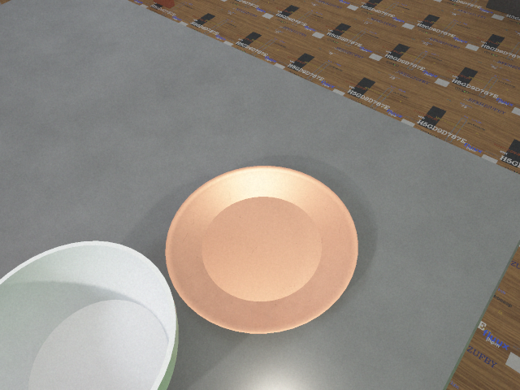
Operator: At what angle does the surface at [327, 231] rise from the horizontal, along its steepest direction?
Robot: roughly 22°
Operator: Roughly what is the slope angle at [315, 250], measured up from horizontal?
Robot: roughly 0°
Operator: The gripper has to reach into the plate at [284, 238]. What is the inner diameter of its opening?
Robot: roughly 0.16 meters
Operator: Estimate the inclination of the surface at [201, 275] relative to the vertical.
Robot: roughly 69°
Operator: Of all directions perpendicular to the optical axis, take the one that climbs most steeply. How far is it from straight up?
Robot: roughly 53°
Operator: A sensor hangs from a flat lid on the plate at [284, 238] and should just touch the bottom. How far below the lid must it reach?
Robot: roughly 0.01 meters
